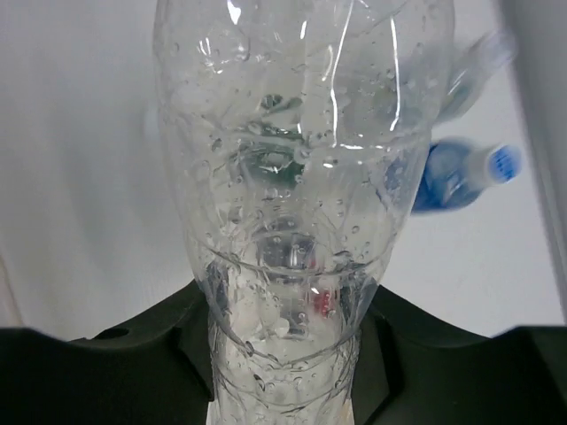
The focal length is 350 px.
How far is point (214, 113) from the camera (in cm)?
18.0
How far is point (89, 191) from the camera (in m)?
0.348
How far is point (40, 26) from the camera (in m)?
0.337
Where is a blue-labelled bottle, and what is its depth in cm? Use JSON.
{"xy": [462, 168], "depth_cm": 26.8}
